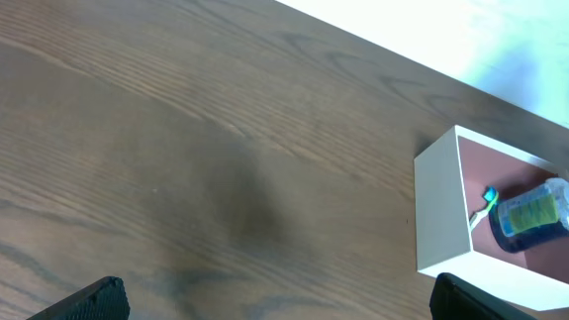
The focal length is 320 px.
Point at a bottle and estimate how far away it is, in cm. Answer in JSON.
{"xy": [538, 217], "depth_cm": 42.2}
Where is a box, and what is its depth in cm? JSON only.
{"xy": [536, 276], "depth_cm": 36.3}
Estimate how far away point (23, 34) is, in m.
0.428
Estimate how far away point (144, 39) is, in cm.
48.3
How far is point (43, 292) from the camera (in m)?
0.297
